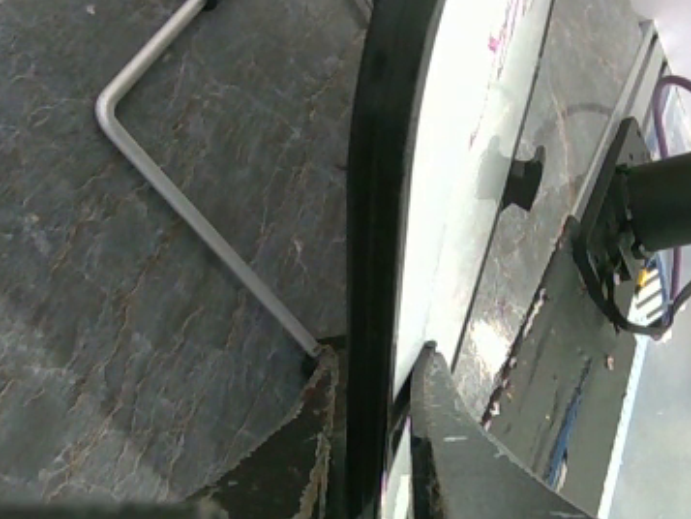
Range to the point at (x=496, y=467)? 9.4 cm
Range to the point at (x=219, y=213)? 23.5 cm
Range to the point at (x=49, y=365)? 18.4 cm
Range to the point at (x=165, y=274)? 21.5 cm
